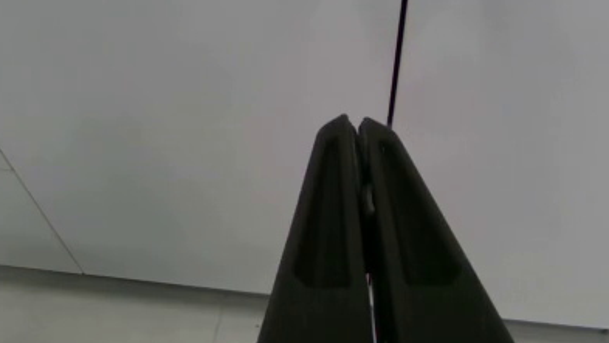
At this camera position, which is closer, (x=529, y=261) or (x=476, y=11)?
(x=476, y=11)

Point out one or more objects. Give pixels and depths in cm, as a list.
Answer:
- cabinet doors [605,101]: 35.5 cm

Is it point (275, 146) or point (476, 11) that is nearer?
point (476, 11)

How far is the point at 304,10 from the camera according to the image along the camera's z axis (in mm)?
330

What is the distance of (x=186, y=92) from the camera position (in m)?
0.407

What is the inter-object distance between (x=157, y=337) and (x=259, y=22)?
1.793ft

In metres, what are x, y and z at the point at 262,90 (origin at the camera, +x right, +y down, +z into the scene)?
(-0.032, -0.063, 0.396)

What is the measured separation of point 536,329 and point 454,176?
0.416 metres

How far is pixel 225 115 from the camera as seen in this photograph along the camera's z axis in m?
0.425

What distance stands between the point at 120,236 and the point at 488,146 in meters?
0.441

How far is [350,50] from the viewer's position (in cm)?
35.2

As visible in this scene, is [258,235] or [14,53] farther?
[258,235]

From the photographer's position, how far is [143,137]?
46.0cm

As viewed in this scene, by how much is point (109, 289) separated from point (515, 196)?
602mm

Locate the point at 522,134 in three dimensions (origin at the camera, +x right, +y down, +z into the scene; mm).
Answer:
(173, -29, 391)

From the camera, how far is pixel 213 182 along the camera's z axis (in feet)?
1.662

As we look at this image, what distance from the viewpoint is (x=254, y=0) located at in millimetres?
328

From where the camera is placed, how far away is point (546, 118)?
37.4 centimetres
